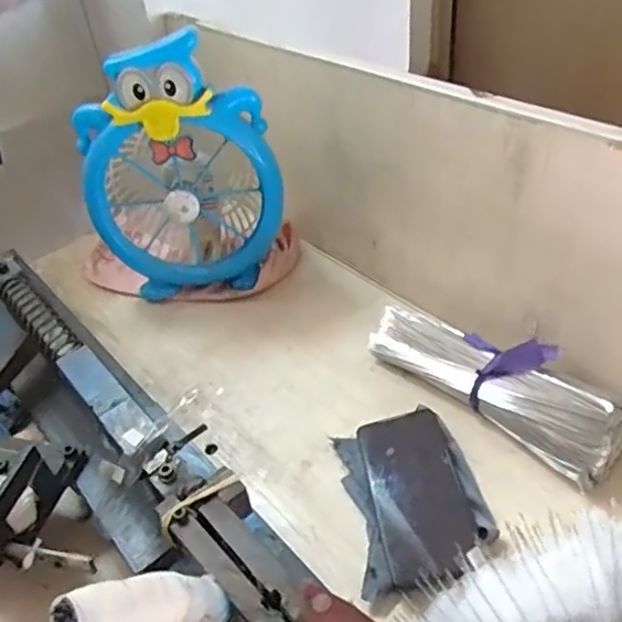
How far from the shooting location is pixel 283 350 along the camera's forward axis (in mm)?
718

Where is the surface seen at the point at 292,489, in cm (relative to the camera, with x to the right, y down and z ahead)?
(-1.7, 16.6, 58.0)

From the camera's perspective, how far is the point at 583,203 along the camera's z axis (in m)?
0.511

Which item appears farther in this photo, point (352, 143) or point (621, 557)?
point (352, 143)

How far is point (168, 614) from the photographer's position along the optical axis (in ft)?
0.922

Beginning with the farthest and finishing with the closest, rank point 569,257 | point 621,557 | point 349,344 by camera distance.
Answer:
1. point 349,344
2. point 569,257
3. point 621,557

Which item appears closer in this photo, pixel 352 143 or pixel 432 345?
pixel 432 345

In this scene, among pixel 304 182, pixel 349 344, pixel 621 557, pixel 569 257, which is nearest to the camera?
pixel 621 557

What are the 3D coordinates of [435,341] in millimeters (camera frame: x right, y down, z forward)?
(125, 31, 626)

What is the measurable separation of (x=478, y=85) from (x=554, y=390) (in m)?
1.747

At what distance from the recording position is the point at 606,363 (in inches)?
22.89

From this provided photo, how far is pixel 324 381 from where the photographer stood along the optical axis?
26.40 inches

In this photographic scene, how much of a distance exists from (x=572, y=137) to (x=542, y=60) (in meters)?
1.813

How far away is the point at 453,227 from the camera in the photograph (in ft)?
2.184

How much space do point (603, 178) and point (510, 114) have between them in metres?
0.094

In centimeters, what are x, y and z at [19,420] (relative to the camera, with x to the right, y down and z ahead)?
(-31.8, 12.0, 67.9)

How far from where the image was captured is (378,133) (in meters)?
0.683

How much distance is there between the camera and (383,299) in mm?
719

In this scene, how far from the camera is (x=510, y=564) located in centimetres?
42.1

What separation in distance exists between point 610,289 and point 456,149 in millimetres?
193

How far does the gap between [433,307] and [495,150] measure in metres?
0.223

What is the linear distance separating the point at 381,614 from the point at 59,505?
0.958 feet

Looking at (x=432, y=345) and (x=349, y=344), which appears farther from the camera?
(x=349, y=344)
